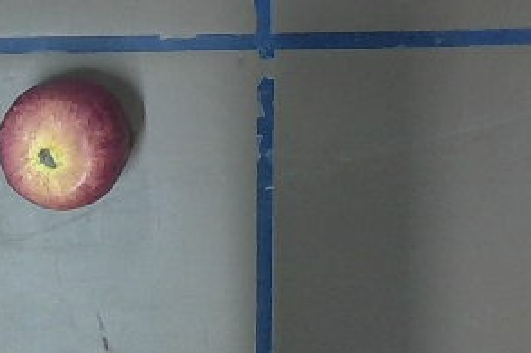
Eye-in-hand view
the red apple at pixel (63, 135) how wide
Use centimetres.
7.4cm
